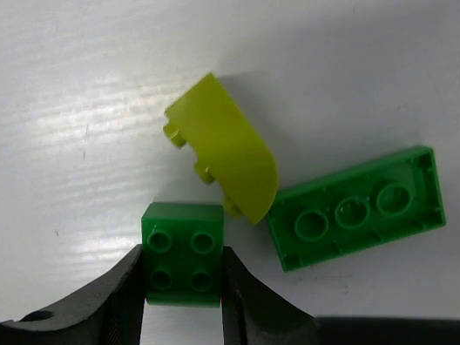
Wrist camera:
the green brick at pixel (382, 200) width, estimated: 0.030 m
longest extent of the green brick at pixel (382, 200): 0.060 m
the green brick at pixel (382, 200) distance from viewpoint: 0.123 m
